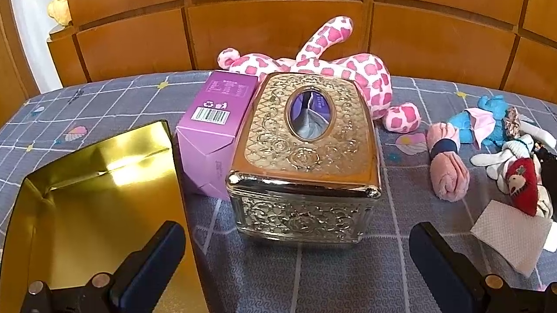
Please check if the ornate metal tissue box @ (302, 181)'s width goes beyond 50 millimeters. Answer yes or no.
Answer: Yes.
In terms of depth, which comes first from the camera: the purple carton or the pink towel @ (448, 171)?
Answer: purple carton
